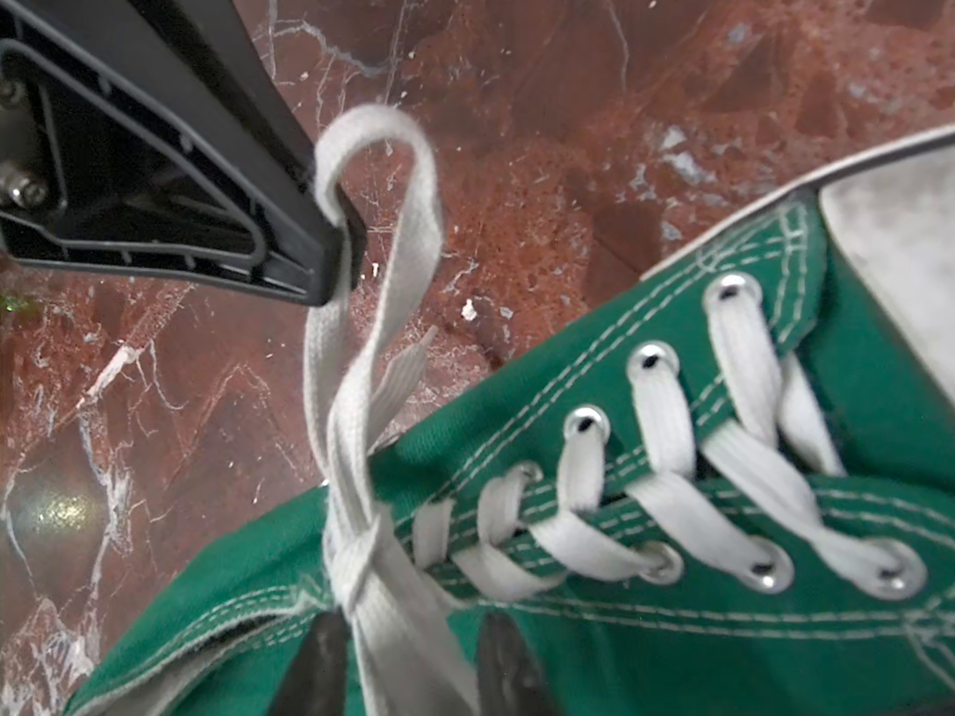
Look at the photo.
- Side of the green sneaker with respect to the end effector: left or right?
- Right.
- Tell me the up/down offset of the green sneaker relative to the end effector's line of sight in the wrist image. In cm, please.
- 2 centimeters up.
